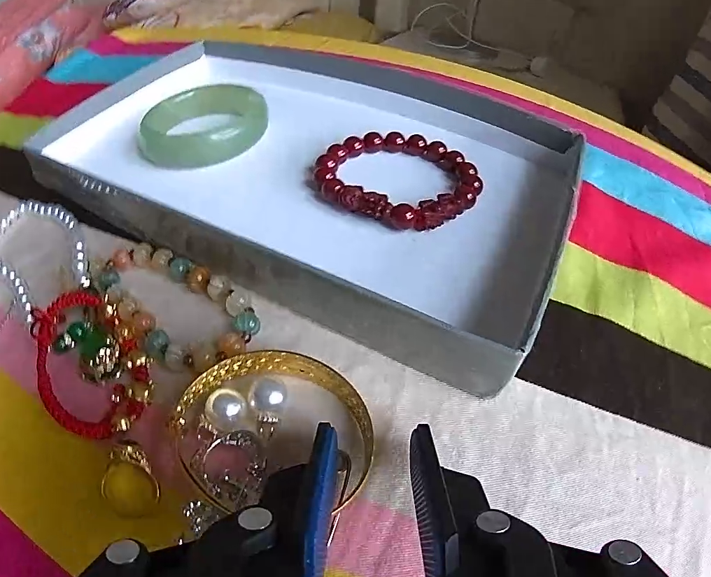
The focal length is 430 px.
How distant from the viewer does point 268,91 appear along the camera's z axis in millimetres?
280

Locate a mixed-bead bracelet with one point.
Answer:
(187,285)

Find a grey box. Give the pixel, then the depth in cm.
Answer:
(299,285), 14.4 cm

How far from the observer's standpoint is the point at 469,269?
0.177 meters

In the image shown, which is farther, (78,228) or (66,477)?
(78,228)

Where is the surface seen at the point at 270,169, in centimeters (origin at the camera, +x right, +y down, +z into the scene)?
(-4.4, -6.3, 21.7)

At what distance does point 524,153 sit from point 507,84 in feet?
0.439

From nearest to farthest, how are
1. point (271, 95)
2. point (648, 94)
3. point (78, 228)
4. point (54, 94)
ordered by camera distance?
point (78, 228) < point (271, 95) < point (54, 94) < point (648, 94)

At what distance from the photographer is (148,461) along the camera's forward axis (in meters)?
0.120

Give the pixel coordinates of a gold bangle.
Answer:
[229,369]

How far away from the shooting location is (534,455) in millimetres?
127

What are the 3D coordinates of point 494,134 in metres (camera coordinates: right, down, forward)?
(0.082, -0.094, 0.239)

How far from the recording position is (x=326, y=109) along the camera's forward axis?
26.3cm

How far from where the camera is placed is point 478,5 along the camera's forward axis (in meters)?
0.771

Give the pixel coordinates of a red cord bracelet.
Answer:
[89,355]

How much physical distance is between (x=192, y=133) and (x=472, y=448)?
19.6 cm

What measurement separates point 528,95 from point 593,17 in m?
0.703

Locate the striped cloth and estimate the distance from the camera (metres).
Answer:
(684, 306), 0.176 metres

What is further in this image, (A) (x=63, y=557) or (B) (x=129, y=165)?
(B) (x=129, y=165)

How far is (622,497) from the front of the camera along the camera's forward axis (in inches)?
4.57

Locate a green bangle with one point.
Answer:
(201, 142)

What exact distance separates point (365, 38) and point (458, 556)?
0.971m

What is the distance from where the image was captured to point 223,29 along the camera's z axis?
408mm
